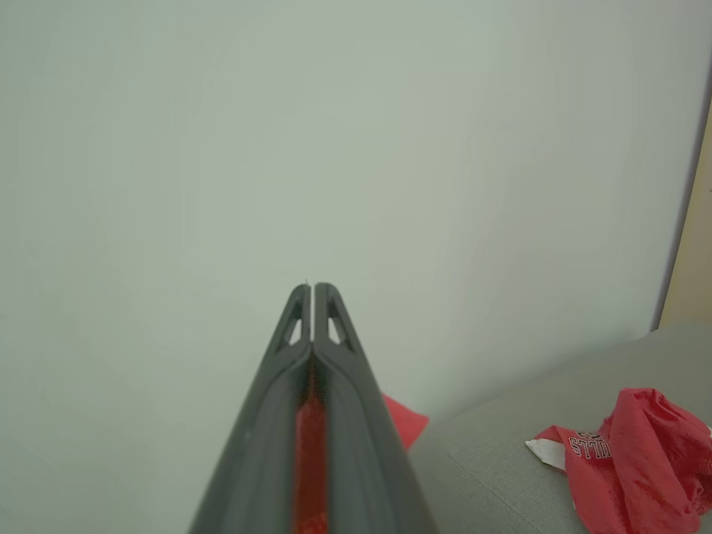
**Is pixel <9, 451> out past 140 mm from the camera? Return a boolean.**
True

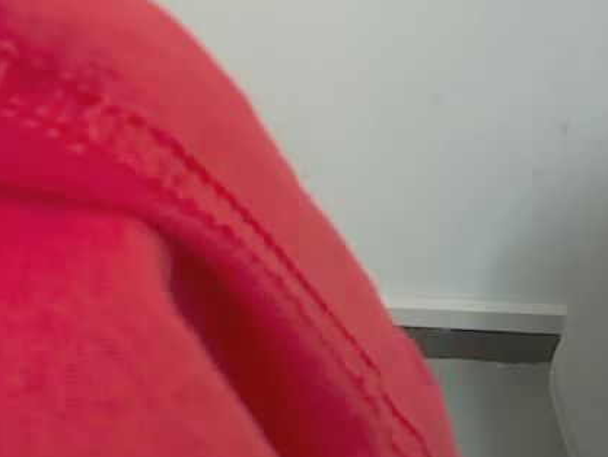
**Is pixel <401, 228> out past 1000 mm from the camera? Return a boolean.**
False

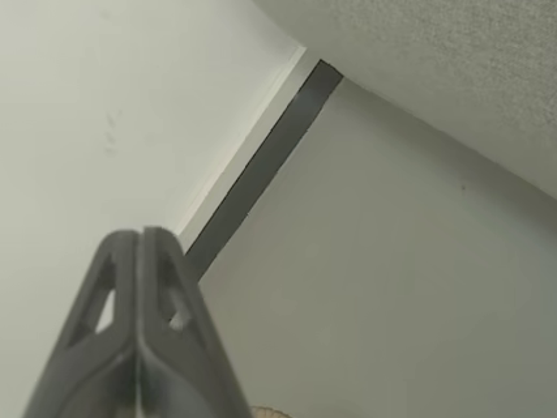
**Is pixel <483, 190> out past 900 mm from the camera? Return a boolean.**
False

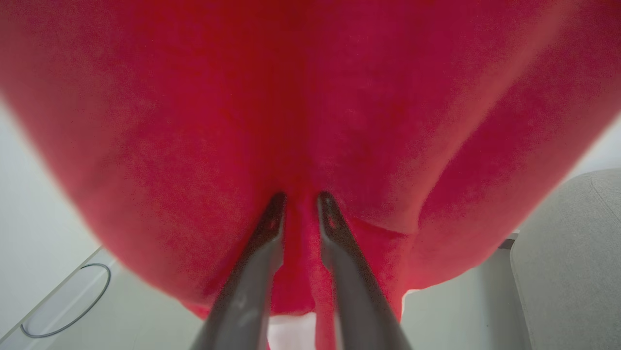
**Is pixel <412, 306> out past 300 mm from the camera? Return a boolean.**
True

